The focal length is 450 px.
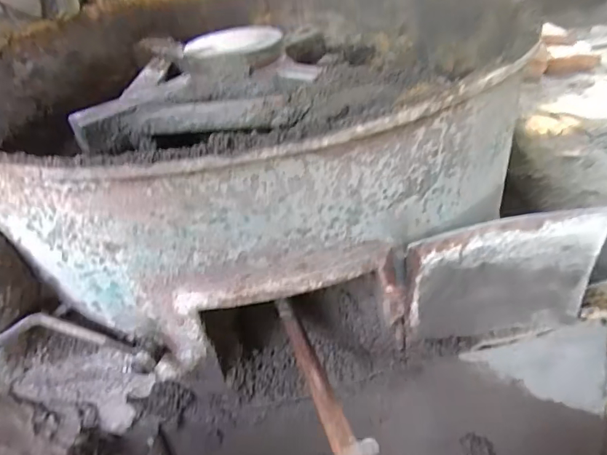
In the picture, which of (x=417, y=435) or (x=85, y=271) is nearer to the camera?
(x=85, y=271)

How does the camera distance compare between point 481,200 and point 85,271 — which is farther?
point 481,200

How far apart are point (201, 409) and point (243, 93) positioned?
0.752 meters

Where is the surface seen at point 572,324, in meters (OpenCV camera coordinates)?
(0.604, 0.217, 0.995)

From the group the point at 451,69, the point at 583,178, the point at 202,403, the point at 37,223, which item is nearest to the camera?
the point at 37,223

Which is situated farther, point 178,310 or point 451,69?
point 451,69

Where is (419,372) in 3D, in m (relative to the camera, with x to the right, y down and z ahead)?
(0.263, 0.329, 1.007)

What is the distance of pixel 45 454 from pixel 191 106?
2.514ft

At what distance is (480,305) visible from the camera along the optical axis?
953 mm

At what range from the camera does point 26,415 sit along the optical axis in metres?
0.824

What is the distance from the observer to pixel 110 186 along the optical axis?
2.131 feet

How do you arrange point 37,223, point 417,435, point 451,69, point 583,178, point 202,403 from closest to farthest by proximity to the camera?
point 37,223, point 202,403, point 417,435, point 451,69, point 583,178

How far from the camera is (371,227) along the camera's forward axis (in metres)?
0.767

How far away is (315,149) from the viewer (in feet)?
2.063

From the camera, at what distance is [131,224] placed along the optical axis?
694 mm

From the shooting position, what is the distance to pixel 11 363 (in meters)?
0.824

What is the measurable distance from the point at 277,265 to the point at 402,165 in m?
0.267

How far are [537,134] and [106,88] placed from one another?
1.989 m

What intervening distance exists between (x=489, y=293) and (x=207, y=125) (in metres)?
0.723

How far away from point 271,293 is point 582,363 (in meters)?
0.784

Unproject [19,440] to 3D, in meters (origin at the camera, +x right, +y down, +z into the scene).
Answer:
(-0.502, 0.376, 0.797)

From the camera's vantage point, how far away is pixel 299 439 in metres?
1.019

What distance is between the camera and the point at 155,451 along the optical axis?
0.943m
